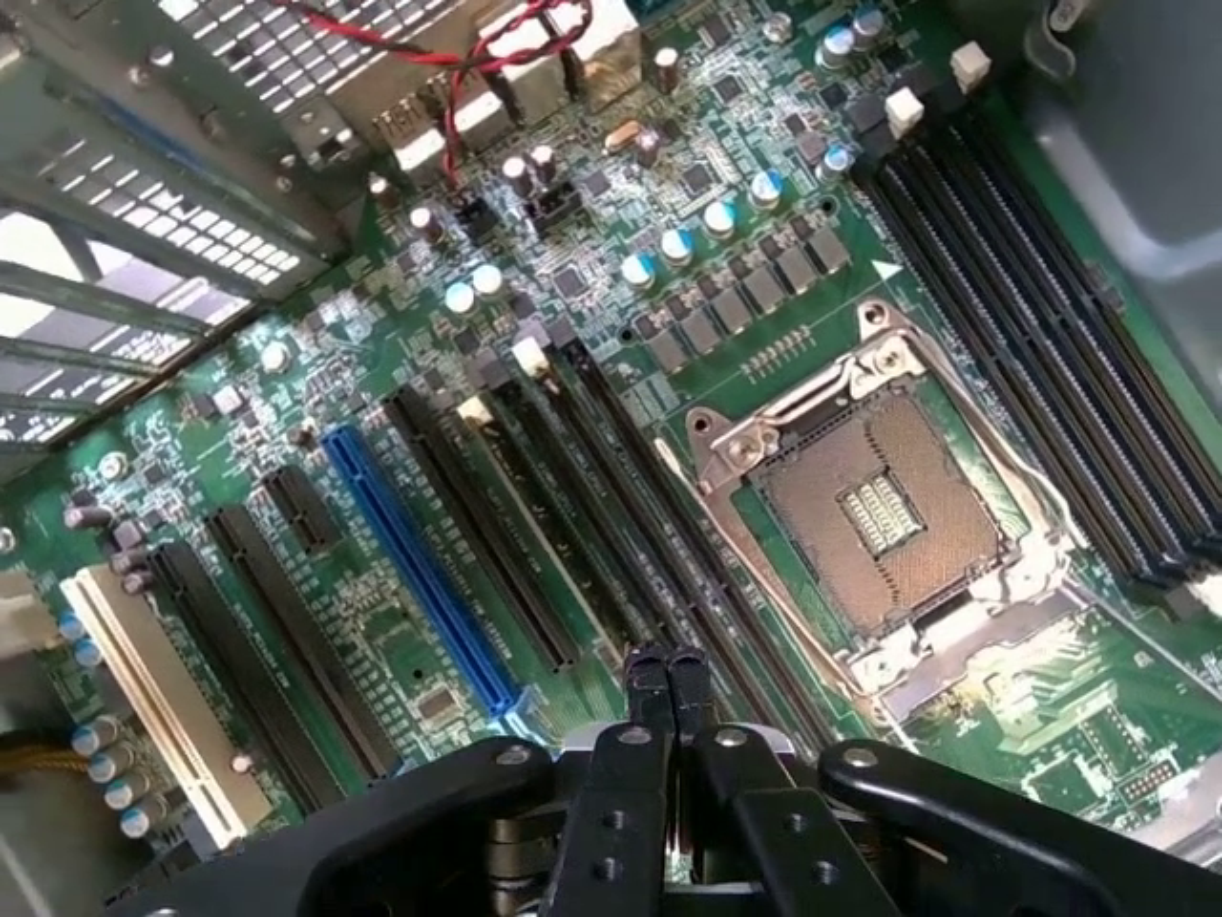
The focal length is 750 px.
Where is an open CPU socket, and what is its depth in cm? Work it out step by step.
Pixel: (883, 518)
Endpoints: (790, 389), (992, 644)
Apparent span = sqrt((992 - 790)**2 + (644 - 389)**2) = 325 px
True span ~ 8.7 cm
Distance = focal length * true span / apparent span = 750 * 8.7 / 325 = 20.1 cm
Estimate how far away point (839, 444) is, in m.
0.206
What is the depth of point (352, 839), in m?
0.083
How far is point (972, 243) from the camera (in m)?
0.202
